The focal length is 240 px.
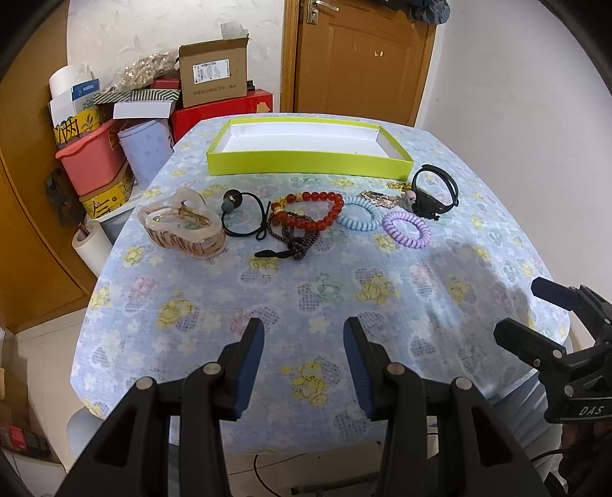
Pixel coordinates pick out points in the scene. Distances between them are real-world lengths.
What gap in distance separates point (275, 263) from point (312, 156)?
157 mm

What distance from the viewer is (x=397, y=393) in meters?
0.063

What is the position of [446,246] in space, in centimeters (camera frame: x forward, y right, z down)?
(22.3, 15.8, -1.8)

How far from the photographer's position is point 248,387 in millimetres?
78

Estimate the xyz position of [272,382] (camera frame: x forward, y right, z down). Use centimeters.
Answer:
(13.3, -1.9, 7.5)

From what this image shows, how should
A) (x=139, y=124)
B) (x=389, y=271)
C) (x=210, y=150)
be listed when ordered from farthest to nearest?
1. (x=139, y=124)
2. (x=210, y=150)
3. (x=389, y=271)

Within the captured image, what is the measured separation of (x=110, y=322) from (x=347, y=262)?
21.3 cm

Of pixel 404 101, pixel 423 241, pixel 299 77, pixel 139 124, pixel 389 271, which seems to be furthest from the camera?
pixel 404 101

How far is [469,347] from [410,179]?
25.2 centimetres

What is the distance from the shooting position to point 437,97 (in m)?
1.041

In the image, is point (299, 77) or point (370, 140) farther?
point (299, 77)

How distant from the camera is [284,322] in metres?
0.161

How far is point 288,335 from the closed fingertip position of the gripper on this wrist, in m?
0.031

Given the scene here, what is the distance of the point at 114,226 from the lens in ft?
2.247

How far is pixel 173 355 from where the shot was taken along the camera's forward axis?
13.7 cm

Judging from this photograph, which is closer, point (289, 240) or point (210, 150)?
point (289, 240)

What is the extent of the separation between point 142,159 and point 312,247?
76.6 cm

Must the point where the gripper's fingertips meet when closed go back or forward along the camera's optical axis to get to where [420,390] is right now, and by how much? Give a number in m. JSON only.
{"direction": "back", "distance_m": 0.069}

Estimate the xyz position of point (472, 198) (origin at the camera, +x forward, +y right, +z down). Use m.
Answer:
(0.300, 0.277, -0.104)

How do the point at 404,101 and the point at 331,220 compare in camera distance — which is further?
the point at 404,101

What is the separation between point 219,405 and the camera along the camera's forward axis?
6.2 cm

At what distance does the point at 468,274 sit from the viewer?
20.0 centimetres

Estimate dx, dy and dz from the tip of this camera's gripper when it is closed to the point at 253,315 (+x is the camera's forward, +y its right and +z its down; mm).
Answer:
(33, -35, 3)

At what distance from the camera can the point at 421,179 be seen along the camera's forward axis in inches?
12.33

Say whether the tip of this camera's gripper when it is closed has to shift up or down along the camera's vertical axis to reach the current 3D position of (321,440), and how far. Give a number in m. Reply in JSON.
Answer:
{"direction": "down", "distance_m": 0.071}

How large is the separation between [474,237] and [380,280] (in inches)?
6.56

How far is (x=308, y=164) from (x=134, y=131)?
671 millimetres
